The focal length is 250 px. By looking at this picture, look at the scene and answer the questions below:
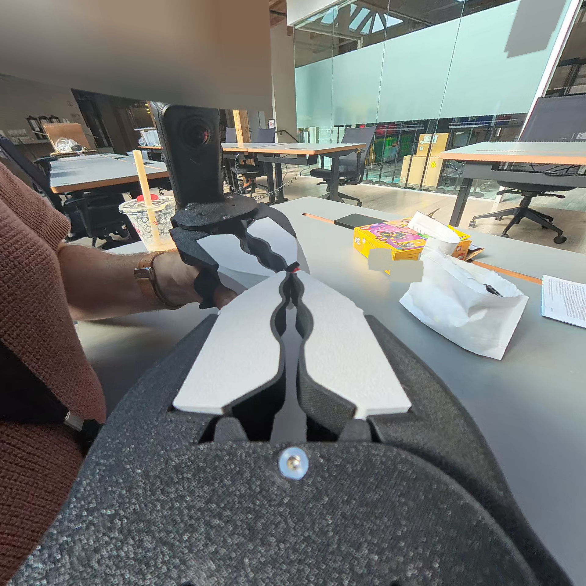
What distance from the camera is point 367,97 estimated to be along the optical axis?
3.825 m

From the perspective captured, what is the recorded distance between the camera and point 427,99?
3258 mm

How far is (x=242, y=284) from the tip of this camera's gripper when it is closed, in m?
0.036

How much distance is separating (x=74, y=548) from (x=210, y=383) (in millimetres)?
35

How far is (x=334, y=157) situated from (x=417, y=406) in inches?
108.81

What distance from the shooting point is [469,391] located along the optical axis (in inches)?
9.63

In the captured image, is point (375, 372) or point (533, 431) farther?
point (533, 431)

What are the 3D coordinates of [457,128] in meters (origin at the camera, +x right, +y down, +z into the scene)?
(2.134, -2.134, 3.181)

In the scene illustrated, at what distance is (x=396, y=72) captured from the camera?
3.402 m

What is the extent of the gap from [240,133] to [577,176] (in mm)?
4478

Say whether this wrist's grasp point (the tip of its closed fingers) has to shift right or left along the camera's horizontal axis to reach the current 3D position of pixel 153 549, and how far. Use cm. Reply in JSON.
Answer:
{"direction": "left", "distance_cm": 2.2}

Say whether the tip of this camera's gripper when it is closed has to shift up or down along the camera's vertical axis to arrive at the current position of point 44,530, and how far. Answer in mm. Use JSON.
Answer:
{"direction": "down", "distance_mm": 143}

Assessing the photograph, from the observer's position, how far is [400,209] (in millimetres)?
3091

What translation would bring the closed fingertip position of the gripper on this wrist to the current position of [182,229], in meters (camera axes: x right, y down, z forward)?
(-0.090, -0.041, 0.057)

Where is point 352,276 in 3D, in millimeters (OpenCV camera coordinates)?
(107, -30, 442)

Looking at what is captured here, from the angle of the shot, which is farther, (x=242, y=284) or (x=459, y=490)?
(x=242, y=284)

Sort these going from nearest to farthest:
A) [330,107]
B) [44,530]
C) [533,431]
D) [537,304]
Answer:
1. [44,530]
2. [533,431]
3. [537,304]
4. [330,107]

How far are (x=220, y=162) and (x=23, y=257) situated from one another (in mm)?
157

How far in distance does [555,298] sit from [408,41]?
4.438 meters

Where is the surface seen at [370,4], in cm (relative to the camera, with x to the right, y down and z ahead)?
(104.4, -389.5, 331.9)

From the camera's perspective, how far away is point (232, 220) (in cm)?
20.5

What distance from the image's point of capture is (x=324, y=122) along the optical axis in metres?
4.587

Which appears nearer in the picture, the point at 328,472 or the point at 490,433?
the point at 328,472

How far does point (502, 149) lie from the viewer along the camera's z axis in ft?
4.844

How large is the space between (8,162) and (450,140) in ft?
16.458

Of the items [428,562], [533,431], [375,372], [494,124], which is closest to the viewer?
[428,562]

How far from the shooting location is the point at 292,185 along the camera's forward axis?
476.5 centimetres
